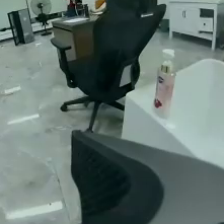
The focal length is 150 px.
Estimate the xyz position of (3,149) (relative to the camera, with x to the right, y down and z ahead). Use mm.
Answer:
(-818, 368, 1080)

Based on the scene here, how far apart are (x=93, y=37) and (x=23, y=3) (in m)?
4.833

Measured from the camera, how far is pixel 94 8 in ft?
15.453

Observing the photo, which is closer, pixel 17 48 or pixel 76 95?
pixel 76 95

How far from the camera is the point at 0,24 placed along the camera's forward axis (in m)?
3.446

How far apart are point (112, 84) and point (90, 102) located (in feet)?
2.081

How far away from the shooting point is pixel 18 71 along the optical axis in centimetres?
216.7

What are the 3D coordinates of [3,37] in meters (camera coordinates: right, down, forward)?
(-3.309, -2.313, 3.644)

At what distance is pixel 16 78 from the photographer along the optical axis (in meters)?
1.979

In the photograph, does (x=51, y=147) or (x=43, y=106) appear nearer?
(x=51, y=147)

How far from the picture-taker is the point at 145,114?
2.305 ft

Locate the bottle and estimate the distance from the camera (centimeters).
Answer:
(166, 81), 55.9 centimeters

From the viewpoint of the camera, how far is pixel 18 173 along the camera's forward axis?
97.2 centimetres

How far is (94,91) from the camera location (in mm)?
1052

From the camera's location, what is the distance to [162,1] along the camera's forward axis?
3258 mm

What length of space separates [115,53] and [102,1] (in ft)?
15.274

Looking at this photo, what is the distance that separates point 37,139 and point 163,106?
1.020 meters

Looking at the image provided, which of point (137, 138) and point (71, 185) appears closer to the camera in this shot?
point (137, 138)
